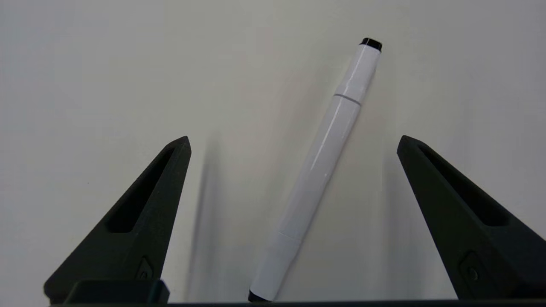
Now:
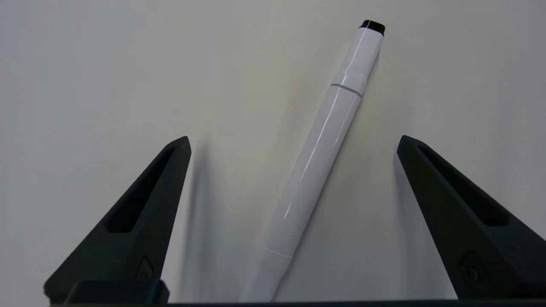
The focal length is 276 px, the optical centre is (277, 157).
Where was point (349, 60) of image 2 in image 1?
[350, 73]
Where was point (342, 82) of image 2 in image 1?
[344, 92]
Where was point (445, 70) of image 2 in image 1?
[432, 83]
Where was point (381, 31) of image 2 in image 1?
[379, 48]
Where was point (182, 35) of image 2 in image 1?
[200, 45]
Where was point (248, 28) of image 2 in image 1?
[260, 41]
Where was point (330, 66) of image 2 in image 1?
[333, 77]
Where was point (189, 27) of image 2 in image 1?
[206, 38]
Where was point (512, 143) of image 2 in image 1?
[487, 147]
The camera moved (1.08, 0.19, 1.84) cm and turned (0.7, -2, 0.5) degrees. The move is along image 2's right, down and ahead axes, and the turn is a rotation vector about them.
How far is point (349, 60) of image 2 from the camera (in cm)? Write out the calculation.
Same point in image 1: (350, 73)
Lens distortion: small
Without the rotation = (350, 73) rotated by (-0.7, 2, -0.5) degrees = (359, 75)
Parallax in y = 75 - 60 = 15 px
Pixels from centre = 75 - 157 = -82 px
Depth = (focal length · move down - pixels from centre · move ahead) / parallax = (276 · 0.19 - (-82) · 1.84) / 15 = (52.44 - (-150.88)) / 15 = 203.32 / 15 = 13.6 cm
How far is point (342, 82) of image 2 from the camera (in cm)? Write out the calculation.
Same point in image 1: (344, 92)
Lens distortion: small
Without the rotation = (344, 92) rotated by (-0.7, 2, -0.5) degrees = (354, 94)
Parallax in x = 354 - 342 = 12 px
Pixels from centre = 354 - 277 = 77 px
Depth = (focal length · move right - pixels from centre · move ahead) / parallax = (276 · 1.08 - 77 · 1.84) / 12 = (298.08 - 141.68) / 12 = 156.4 / 12 = 13.0 cm
